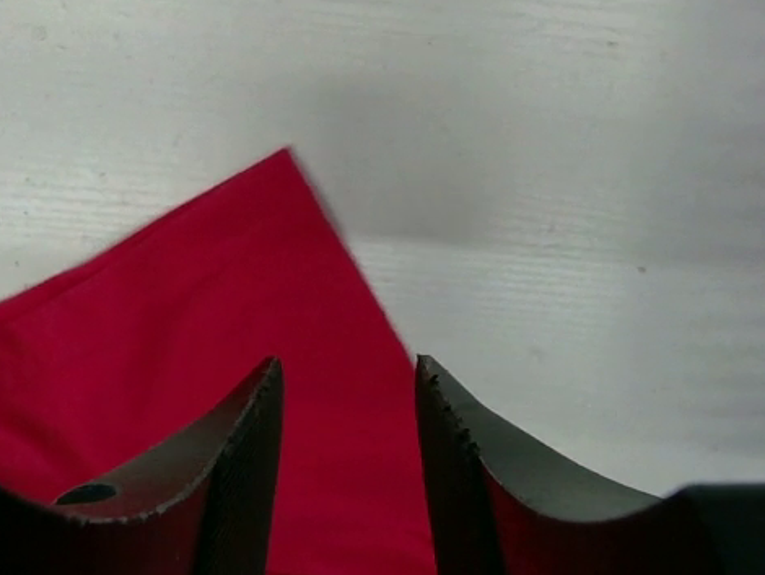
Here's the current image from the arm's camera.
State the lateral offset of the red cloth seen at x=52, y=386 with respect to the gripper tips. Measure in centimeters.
10.5 to the left
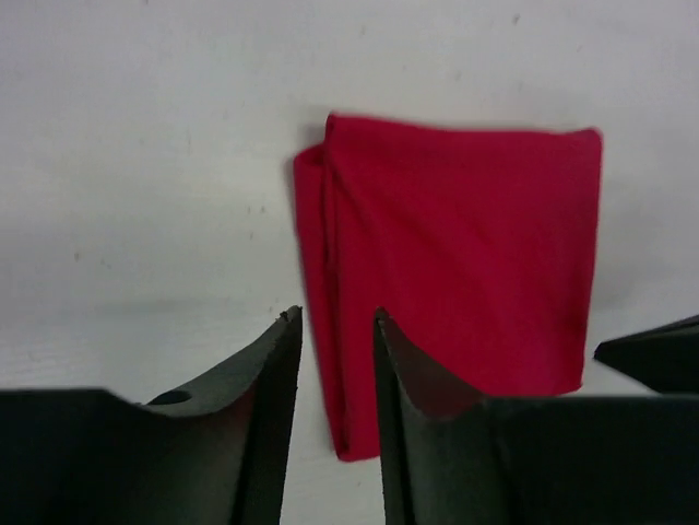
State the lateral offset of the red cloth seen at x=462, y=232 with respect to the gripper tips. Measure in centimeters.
8.0 to the right
